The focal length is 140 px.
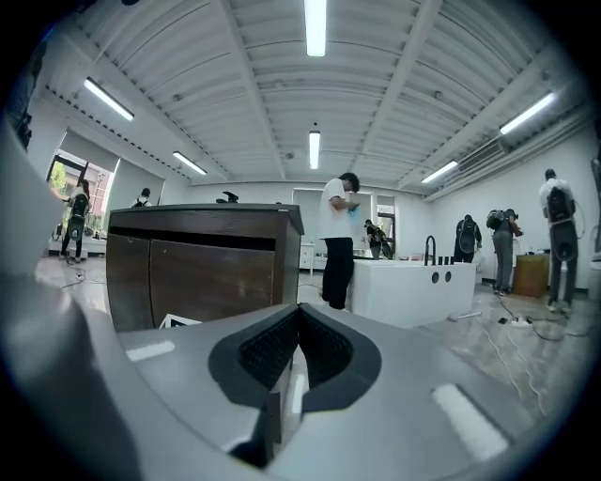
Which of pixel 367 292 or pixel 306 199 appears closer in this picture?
pixel 367 292

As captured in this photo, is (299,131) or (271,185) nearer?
(299,131)

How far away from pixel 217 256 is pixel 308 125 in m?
2.911

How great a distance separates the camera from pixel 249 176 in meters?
4.304

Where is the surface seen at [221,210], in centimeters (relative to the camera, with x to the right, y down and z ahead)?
(-15.4, -4.2, 26.1)

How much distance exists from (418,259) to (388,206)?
6.799 ft

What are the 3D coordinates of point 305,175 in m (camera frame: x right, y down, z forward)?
(0.213, -1.754, 4.193)

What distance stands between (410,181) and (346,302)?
13.176ft

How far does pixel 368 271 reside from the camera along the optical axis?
3.441 ft

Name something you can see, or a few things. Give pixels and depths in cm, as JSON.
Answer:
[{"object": "cabinet", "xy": [202, 258], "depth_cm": 25.7}]

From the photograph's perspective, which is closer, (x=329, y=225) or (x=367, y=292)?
(x=367, y=292)

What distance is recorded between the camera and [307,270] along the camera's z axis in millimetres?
3889

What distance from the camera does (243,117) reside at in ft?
6.873

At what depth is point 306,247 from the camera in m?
3.919

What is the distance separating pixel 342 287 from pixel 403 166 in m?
3.718

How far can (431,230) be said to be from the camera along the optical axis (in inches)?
145.79

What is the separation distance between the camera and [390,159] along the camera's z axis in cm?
289.5

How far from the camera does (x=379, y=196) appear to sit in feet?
14.237
